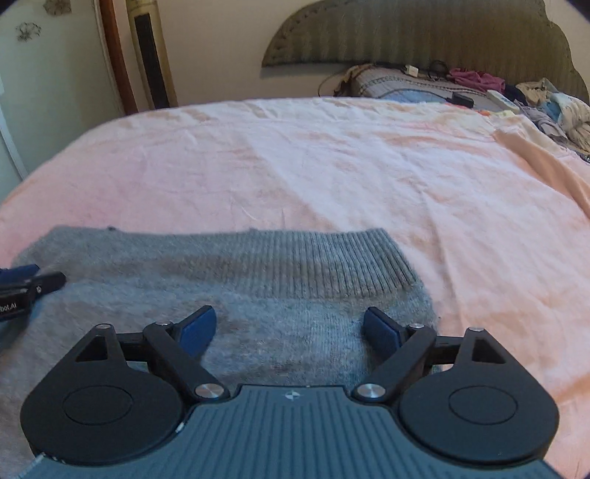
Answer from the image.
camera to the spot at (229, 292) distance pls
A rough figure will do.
Looks like 15 cm.
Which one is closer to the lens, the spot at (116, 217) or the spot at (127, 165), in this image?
I'd say the spot at (116, 217).
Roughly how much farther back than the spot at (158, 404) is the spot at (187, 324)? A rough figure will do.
It's 5 cm deeper.
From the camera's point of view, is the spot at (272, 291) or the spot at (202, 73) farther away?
The spot at (202, 73), I'd say.
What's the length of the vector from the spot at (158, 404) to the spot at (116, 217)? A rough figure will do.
About 28 cm, straight-line.
